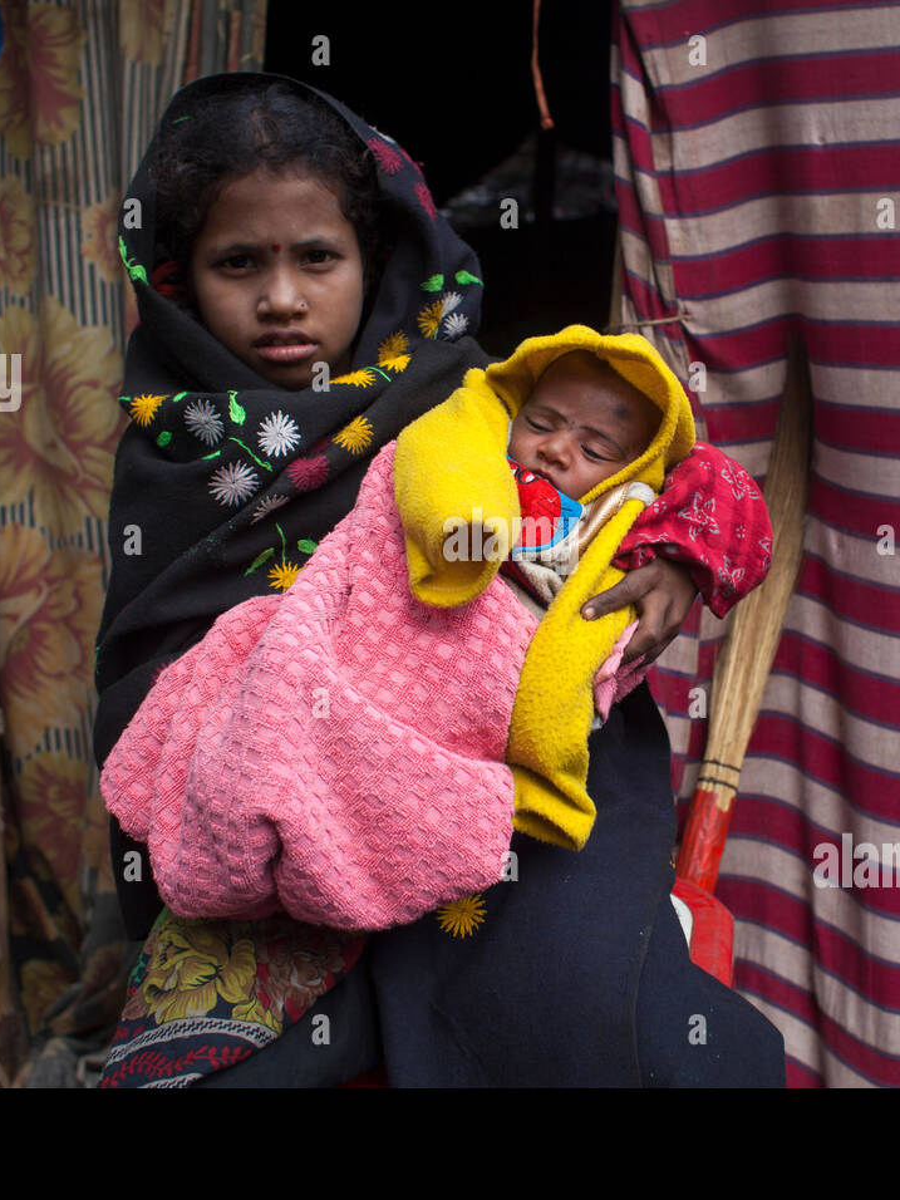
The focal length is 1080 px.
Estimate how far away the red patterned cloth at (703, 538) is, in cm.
139.1
